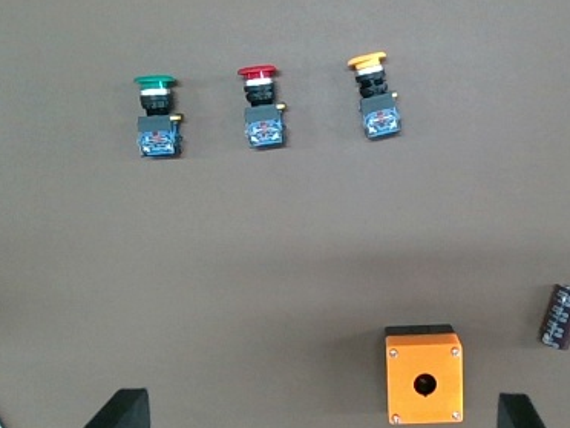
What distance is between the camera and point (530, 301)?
595 mm

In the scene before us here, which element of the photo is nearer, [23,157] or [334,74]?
[334,74]

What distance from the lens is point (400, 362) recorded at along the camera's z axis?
0.560m

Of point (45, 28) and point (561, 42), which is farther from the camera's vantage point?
point (45, 28)

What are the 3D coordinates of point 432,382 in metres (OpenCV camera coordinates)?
(0.143, 0.163, 0.566)

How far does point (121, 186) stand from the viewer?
64.1 cm

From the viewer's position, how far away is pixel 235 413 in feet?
2.153

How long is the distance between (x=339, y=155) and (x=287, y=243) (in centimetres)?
10.6

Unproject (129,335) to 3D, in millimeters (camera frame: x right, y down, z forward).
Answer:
(-162, 128, 661)

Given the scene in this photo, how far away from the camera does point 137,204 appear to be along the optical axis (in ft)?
2.104

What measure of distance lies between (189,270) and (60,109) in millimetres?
211

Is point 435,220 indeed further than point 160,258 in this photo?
No

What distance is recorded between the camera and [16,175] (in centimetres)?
65.5

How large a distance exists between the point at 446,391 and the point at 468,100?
287 millimetres

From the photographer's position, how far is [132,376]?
666 mm

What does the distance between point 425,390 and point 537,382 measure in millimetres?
138

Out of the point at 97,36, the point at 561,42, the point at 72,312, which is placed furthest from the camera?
the point at 72,312

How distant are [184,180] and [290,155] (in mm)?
112

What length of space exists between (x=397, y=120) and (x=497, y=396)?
31.2 centimetres

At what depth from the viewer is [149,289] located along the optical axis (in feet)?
2.137

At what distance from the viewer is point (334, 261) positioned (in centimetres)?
61.9

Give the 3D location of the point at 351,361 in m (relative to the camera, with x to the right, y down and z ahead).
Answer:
(0.072, 0.156, 0.631)

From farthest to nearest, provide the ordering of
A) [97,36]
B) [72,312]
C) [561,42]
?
[72,312] → [97,36] → [561,42]
